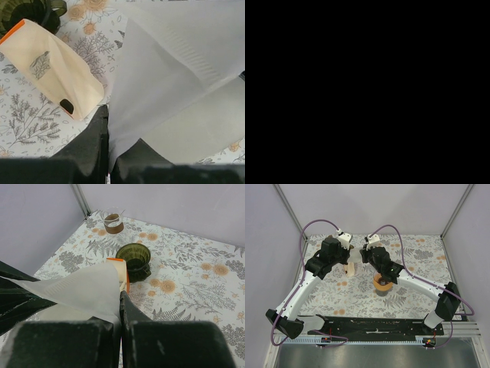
the coffee filter located at <190, 51> lateral position vs fingertips (mm; count right as positive) = 35
